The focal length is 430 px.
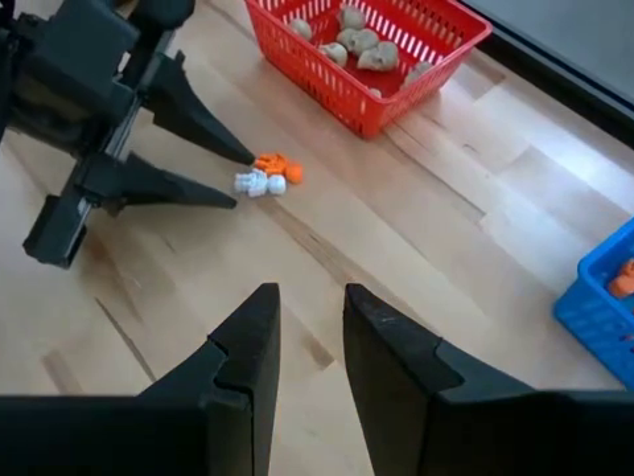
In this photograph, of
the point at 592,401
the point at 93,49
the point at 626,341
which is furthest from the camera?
the point at 626,341

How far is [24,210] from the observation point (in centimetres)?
28.0

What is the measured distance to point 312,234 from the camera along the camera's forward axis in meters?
0.287

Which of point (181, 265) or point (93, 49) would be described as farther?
point (181, 265)

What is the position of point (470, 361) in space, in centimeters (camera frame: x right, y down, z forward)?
(2.5, 2.0, 7.2)

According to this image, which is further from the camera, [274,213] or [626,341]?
[274,213]

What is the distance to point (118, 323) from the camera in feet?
0.823

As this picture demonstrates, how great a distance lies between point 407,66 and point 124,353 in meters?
0.297

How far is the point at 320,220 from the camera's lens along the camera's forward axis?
0.293 m

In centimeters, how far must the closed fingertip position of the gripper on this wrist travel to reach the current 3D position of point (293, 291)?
16.0

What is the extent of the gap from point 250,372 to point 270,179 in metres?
0.236

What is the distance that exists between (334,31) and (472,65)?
11.8 cm

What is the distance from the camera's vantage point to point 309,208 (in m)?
0.296

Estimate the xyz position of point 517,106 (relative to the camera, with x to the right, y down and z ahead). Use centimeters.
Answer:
(15.5, -10.3, 35.0)

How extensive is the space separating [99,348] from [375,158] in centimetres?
22.3

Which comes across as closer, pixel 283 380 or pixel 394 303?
pixel 283 380

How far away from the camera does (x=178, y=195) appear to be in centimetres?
25.3

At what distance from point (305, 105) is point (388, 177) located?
0.090 m

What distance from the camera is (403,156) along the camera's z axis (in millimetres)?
321

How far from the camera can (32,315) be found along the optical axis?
249mm

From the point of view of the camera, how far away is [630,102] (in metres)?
0.331

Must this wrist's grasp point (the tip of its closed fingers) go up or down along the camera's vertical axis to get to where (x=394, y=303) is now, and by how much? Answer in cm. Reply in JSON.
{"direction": "down", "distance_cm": 2.2}

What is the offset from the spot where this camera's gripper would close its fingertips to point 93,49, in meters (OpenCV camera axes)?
(-0.098, -0.100, 0.069)

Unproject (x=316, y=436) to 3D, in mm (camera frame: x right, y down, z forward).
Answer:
(-1, 106, 232)

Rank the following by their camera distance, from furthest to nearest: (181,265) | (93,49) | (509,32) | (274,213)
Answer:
(509,32) → (274,213) → (181,265) → (93,49)

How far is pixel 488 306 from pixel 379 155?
4.99 inches

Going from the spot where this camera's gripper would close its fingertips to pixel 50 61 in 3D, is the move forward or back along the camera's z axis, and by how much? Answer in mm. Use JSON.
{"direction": "forward", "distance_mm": 60}
